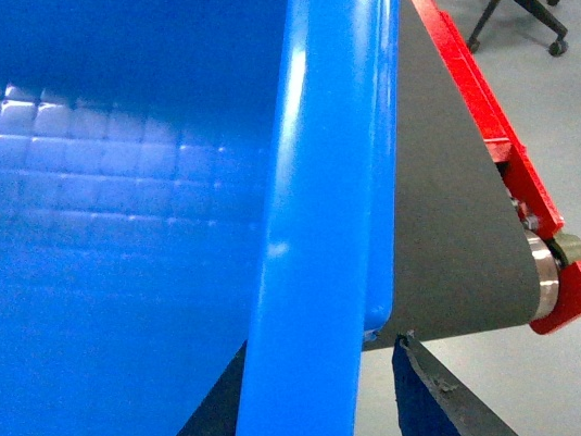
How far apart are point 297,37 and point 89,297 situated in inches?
7.63

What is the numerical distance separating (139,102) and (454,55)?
45.0 cm

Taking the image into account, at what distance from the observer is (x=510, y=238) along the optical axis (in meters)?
0.390

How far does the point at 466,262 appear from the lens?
378 mm

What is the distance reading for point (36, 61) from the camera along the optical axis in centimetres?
25.3

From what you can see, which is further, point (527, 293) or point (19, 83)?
point (527, 293)

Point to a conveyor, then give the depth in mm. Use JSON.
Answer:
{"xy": [466, 191], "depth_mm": 417}

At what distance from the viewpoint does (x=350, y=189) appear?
0.229 ft

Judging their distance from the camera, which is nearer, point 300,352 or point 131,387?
point 300,352

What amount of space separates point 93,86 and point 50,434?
0.187m

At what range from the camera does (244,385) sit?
0.062 meters

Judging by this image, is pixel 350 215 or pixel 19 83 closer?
pixel 350 215

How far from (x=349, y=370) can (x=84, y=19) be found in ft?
0.807

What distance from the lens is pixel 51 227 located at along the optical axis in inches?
9.34

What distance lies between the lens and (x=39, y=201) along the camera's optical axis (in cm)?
24.3

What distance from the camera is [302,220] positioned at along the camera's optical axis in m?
0.068

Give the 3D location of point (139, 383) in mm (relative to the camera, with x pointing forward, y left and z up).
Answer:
(209, 74, -81)

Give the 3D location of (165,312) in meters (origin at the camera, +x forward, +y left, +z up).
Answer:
(0.219, 0.063, -0.048)
